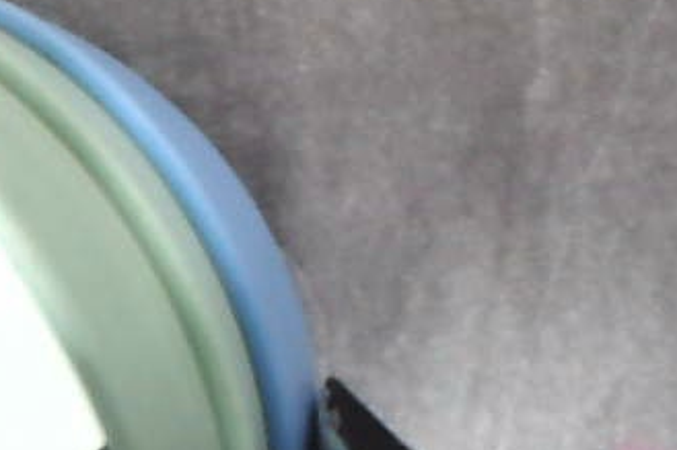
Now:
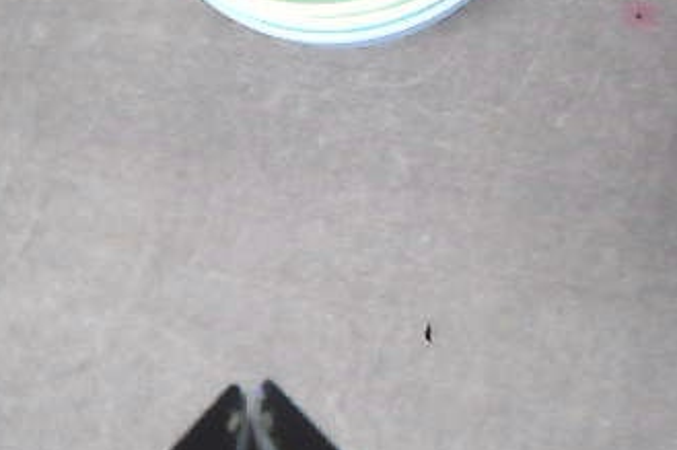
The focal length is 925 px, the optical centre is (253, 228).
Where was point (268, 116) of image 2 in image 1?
out of view
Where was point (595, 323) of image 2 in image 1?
out of view
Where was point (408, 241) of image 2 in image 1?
out of view
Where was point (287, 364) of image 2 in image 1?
out of view
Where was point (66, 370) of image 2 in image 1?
out of view
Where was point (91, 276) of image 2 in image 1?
out of view
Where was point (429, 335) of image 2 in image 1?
out of view
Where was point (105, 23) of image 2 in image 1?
out of view
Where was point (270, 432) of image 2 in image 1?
on the gripper
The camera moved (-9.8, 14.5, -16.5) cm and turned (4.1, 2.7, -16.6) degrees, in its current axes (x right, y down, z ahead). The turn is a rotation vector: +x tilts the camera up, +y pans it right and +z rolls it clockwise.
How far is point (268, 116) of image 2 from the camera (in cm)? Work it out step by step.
Match in image 1: out of view, so can't triangulate
Estimated depth ~ 35.4 cm
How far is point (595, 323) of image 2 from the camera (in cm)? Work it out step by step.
Match in image 1: out of view, so can't triangulate
Estimated depth ~ 32.0 cm
